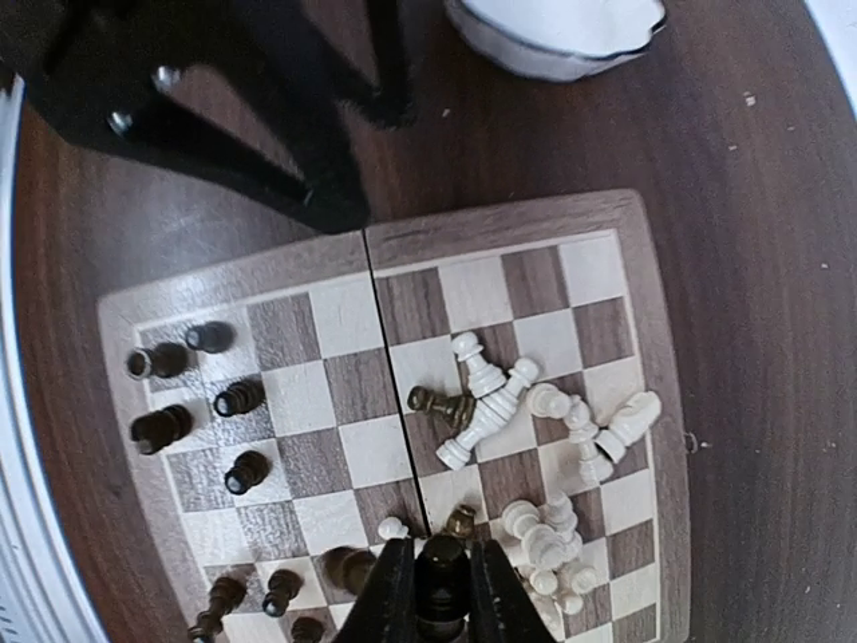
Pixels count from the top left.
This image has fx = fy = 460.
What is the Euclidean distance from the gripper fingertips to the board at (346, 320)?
12.6 centimeters
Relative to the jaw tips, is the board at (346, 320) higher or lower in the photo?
higher
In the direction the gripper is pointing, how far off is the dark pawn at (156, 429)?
6.5 centimeters
